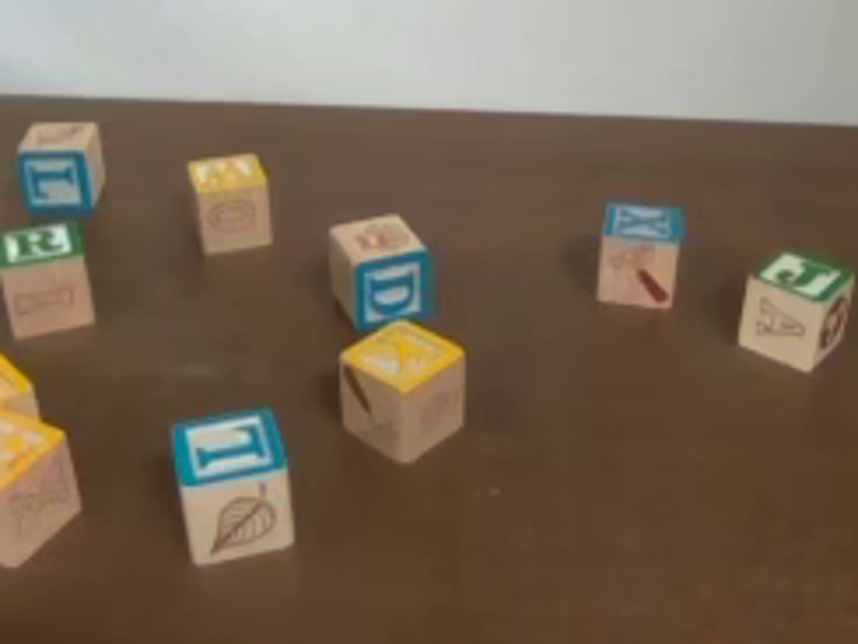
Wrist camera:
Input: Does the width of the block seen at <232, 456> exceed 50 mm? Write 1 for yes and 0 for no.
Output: 0
